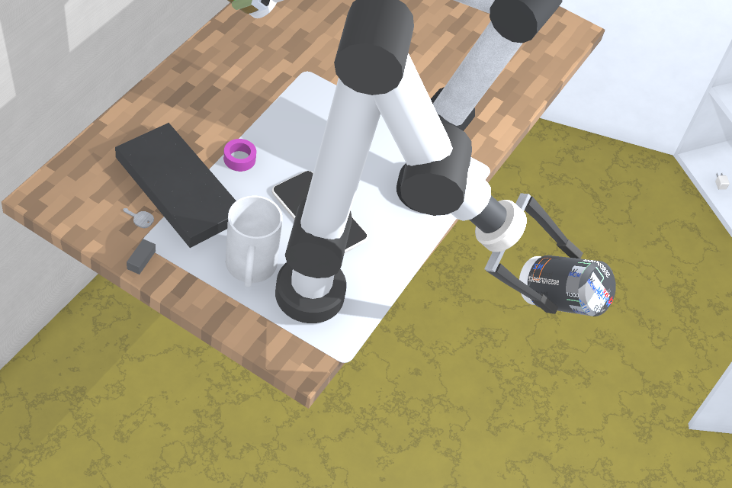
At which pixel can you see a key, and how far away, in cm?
(141, 218), 175.2 cm

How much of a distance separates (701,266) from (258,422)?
113.8cm

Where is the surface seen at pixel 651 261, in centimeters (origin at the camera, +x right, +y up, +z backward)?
(67.7, -4.3, -288.2)

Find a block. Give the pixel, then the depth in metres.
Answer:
[141, 256], 1.692 metres

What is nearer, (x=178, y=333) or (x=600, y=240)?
(x=178, y=333)

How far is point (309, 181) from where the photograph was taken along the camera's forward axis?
1825mm

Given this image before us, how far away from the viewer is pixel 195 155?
180.6 cm

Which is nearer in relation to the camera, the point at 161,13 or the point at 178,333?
the point at 161,13

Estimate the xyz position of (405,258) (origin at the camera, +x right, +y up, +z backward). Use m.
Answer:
(0.057, -0.022, -1.772)

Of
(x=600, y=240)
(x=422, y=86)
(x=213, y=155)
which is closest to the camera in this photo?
(x=422, y=86)

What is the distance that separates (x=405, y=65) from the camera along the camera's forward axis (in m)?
1.302

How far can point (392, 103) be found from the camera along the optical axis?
133.6 centimetres

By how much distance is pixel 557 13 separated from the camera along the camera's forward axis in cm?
213.8

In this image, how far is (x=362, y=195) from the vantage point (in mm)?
1833

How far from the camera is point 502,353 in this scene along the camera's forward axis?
8.771 ft

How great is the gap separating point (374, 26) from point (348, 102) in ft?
0.357

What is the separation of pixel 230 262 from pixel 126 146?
0.847 feet

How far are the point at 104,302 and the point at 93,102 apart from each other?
0.534m

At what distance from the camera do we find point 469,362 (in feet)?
8.688
